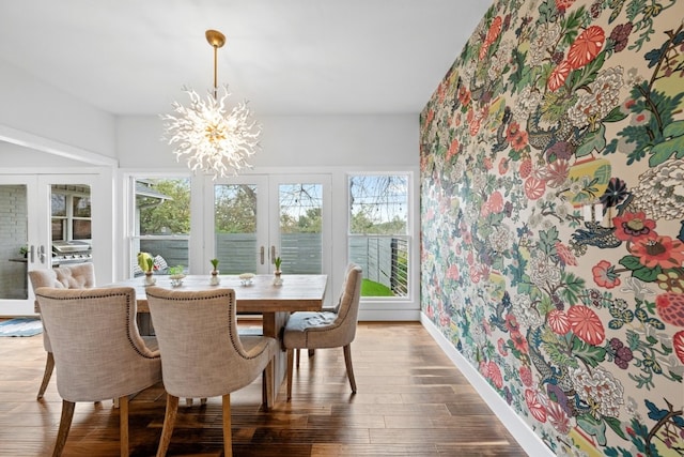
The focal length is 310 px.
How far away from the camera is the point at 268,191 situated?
13.7ft

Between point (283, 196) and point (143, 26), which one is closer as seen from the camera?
point (143, 26)

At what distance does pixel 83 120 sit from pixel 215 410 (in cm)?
370

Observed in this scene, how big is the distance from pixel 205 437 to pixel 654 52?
2.76 metres

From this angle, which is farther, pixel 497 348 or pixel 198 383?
pixel 497 348

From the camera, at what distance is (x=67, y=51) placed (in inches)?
104

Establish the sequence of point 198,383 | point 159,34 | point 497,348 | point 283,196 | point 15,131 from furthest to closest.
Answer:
point 283,196
point 15,131
point 159,34
point 497,348
point 198,383

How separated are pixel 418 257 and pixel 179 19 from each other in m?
3.47

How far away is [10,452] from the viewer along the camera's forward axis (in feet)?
5.79

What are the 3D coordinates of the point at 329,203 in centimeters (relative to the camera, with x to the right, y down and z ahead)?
(-17, -34, 418)

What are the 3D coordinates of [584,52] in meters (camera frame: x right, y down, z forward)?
(1.00, -0.73, 1.27)

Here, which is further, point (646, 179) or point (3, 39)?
point (3, 39)

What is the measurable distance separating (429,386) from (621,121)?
2.14 meters

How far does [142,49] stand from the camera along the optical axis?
2.61 m

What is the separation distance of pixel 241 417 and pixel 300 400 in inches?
16.6

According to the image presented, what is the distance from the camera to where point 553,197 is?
1458mm

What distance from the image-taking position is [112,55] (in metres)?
2.69

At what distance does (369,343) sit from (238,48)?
3096 mm

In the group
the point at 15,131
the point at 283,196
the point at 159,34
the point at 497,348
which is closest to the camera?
the point at 497,348

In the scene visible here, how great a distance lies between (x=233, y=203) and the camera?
13.8ft

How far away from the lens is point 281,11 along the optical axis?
84.3 inches

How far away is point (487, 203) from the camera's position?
6.95ft

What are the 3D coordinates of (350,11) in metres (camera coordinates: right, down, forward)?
(0.06, -1.52, 2.15)
